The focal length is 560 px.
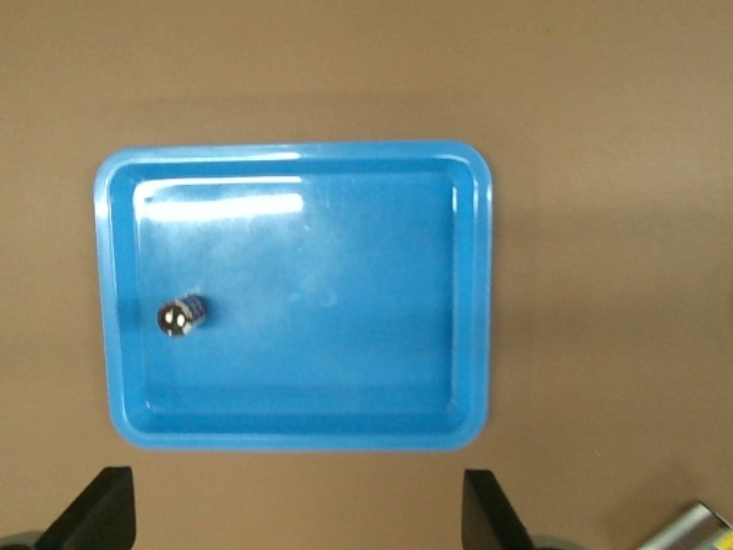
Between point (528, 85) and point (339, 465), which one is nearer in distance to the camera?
point (528, 85)

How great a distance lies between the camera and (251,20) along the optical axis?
47.6 centimetres

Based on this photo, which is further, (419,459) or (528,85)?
(419,459)

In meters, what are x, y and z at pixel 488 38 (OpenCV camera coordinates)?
(0.103, -0.200, 0.483)

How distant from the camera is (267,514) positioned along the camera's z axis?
20.68 inches

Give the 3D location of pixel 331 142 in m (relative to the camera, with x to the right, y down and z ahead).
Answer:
(-0.031, -0.115, 0.489)

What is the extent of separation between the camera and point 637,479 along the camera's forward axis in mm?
531

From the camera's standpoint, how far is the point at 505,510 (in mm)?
127

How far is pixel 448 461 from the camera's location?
20.63 inches

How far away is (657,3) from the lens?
0.484 metres

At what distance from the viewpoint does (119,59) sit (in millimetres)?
476

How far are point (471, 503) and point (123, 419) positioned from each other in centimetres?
42.6

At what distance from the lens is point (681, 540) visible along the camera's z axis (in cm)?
51.6

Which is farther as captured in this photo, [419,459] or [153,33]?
[419,459]

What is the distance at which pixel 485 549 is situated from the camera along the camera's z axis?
0.416ft

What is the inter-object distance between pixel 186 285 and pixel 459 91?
29.4 centimetres

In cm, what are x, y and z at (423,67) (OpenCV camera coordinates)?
(4.8, -17.7, 48.4)

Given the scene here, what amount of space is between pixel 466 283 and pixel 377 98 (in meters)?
0.177

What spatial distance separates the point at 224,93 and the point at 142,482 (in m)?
0.371

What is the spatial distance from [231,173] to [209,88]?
76 millimetres

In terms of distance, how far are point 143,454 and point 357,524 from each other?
215mm
